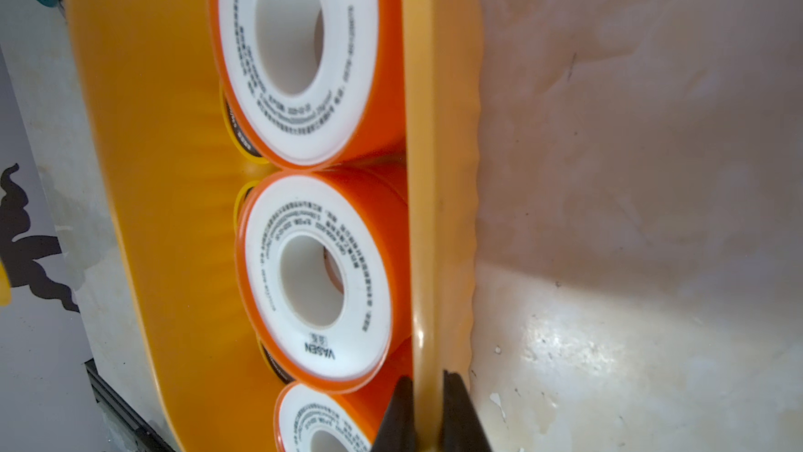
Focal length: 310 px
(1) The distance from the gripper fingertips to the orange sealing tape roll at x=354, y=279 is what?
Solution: 4.1 cm.
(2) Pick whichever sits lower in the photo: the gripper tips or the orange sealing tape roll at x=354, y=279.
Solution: The gripper tips.
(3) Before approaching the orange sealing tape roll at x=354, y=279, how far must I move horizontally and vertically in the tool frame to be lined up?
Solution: 2.5 cm to the left; 2.7 cm up.
